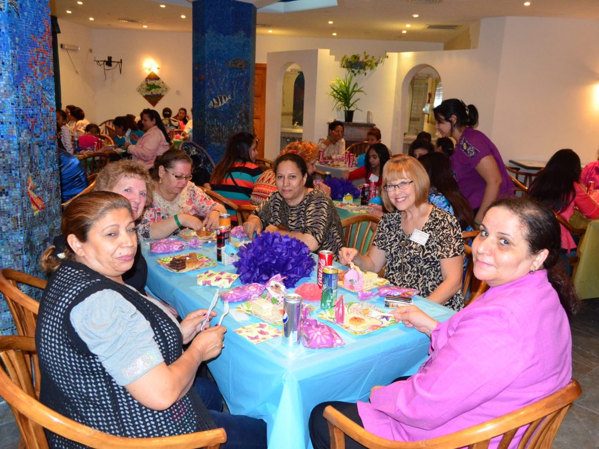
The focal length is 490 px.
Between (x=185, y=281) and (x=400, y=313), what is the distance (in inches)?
43.8

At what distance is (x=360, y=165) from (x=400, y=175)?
14.5ft

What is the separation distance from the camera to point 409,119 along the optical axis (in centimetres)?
1547

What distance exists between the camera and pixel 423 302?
231 cm

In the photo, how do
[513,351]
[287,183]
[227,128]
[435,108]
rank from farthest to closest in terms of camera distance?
[227,128]
[435,108]
[287,183]
[513,351]

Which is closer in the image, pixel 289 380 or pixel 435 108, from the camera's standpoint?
pixel 289 380

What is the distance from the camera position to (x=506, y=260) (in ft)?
5.11

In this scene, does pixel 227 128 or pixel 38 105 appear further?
pixel 227 128

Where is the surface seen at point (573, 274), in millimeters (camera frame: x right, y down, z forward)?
(2500, 461, 4483)

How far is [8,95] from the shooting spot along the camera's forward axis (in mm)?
2421

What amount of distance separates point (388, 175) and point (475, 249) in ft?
3.73

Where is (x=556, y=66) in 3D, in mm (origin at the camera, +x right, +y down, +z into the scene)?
(4261, -2610, 8126)

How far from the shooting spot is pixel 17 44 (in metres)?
2.43

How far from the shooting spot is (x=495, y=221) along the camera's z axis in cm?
160

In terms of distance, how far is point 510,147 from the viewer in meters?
8.45

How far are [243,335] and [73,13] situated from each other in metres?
11.0

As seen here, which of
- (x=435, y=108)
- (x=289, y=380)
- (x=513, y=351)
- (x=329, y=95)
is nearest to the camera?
(x=513, y=351)

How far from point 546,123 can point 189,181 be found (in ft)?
22.8

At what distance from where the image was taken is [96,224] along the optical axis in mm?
1603

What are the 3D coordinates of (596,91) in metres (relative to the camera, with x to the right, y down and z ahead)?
(4.93, -2.22, 8.15)

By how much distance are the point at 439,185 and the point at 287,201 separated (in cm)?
111

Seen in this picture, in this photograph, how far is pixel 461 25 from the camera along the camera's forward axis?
30.9ft

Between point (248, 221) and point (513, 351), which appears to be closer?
point (513, 351)
